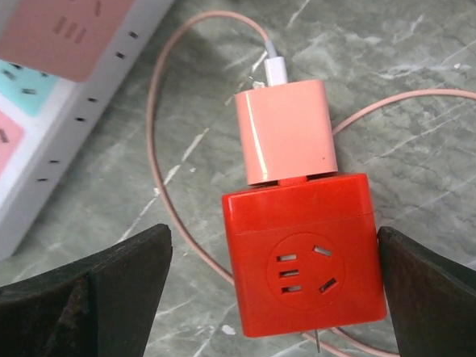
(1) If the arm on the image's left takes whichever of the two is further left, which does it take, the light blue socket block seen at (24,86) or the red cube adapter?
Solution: The light blue socket block.
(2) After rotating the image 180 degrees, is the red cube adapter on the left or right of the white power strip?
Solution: Left.
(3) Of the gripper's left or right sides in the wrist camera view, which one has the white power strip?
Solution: Left.
